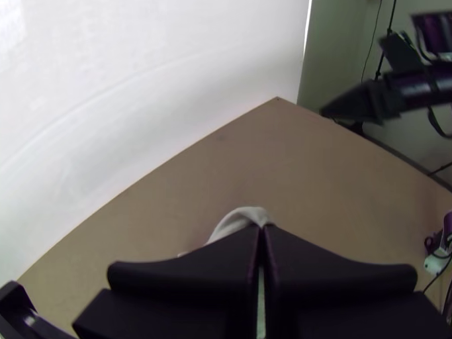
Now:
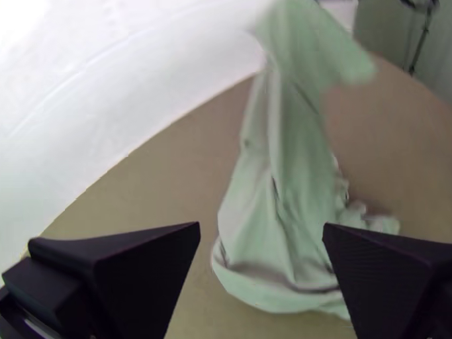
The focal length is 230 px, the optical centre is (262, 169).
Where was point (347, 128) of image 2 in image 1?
[276, 201]
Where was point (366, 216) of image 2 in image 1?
hidden
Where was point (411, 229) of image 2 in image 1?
hidden
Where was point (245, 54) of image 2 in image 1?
[182, 125]
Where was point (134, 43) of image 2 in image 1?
[74, 123]
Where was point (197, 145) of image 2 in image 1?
[135, 222]
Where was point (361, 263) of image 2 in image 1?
on the gripper
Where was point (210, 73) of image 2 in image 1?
[148, 146]
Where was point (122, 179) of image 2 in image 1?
[73, 248]
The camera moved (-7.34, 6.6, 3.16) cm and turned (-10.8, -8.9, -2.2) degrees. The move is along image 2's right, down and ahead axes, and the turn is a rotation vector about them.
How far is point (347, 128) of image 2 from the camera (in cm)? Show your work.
Same point in image 1: (276, 201)
Lens distortion: too large to triangulate
Estimated depth ≈ 45.8 cm
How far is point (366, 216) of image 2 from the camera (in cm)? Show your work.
Same point in image 1: hidden, so can't triangulate
Estimated depth ≈ 35.2 cm
